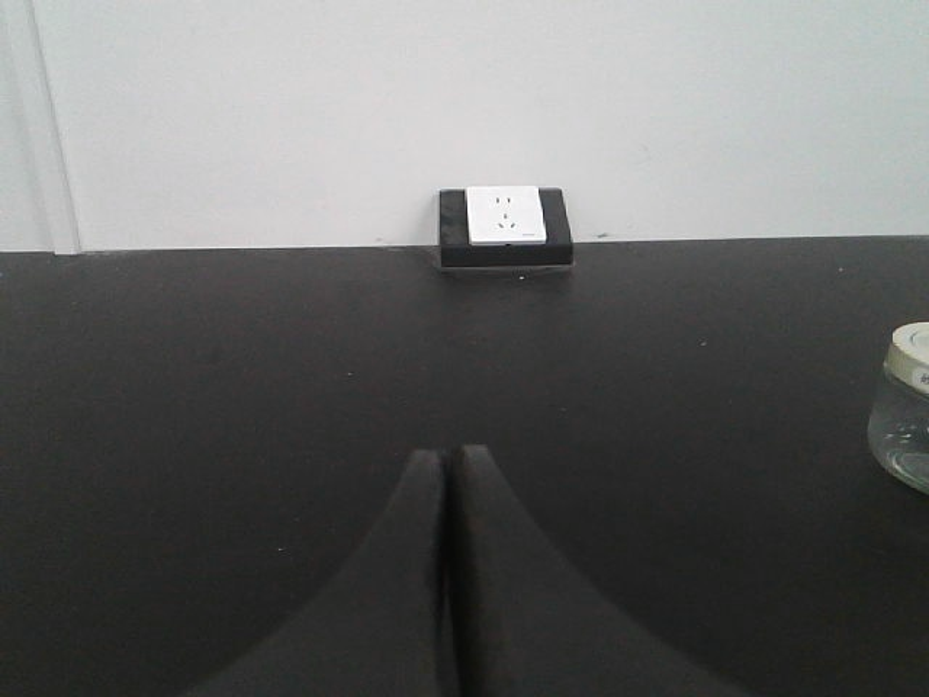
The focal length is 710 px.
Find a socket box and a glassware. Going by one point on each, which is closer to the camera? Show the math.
Socket box: at (507, 221), depth ~ 79.2 cm
Glassware: at (903, 421), depth ~ 39.8 cm
Comparison: 39.8 < 79.2
Closer to the camera: glassware
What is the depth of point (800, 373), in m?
0.544
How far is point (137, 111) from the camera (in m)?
0.791
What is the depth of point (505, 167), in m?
0.837
